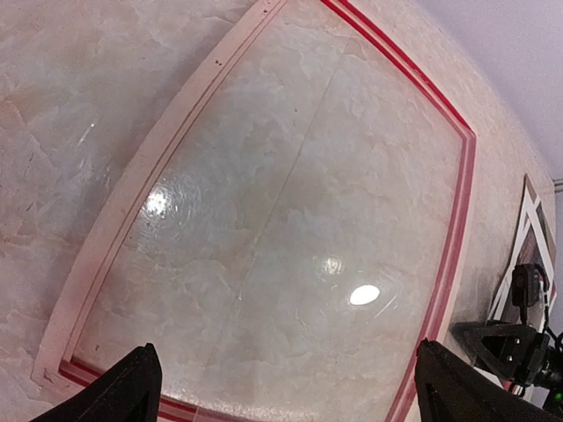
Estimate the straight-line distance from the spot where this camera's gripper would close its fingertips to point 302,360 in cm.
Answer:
15.0

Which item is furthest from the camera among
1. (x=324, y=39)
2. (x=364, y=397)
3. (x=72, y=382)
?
(x=324, y=39)

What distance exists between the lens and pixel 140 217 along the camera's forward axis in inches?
7.35

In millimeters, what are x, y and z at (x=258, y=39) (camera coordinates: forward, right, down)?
(244, -21, -151)

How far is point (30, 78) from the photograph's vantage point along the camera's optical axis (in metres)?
0.154

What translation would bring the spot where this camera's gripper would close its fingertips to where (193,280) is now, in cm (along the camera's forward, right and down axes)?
(10.4, -6.1, -0.5)

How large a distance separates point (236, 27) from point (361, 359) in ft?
1.031

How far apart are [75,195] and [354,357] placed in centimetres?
25.4

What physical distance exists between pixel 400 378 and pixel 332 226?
182mm

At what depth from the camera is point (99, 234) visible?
6.80 inches

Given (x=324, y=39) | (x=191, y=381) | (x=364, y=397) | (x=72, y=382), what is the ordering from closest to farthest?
(x=72, y=382), (x=191, y=381), (x=364, y=397), (x=324, y=39)

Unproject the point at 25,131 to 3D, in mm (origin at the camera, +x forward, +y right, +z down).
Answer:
(153, -171, -53)

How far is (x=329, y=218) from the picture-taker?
0.254 meters

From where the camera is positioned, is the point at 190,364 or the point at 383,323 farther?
the point at 383,323

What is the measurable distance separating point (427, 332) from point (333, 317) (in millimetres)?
135

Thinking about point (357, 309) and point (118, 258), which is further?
point (357, 309)

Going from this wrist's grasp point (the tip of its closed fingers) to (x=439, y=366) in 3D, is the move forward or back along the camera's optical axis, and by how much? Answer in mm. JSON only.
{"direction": "back", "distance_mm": 18}

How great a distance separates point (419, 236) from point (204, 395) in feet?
0.829

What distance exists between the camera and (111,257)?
175 millimetres

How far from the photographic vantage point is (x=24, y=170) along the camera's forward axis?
15.1 cm

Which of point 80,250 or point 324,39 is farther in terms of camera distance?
point 324,39

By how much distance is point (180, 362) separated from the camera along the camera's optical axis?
0.610 ft

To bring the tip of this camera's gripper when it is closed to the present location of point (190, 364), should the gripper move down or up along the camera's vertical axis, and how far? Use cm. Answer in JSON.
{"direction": "down", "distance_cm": 5.4}

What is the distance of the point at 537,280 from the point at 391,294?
0.705 feet

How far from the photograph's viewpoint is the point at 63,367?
0.478 ft

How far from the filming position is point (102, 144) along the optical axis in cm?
17.9

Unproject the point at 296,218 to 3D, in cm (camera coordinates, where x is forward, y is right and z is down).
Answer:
(24.0, 1.1, 0.5)
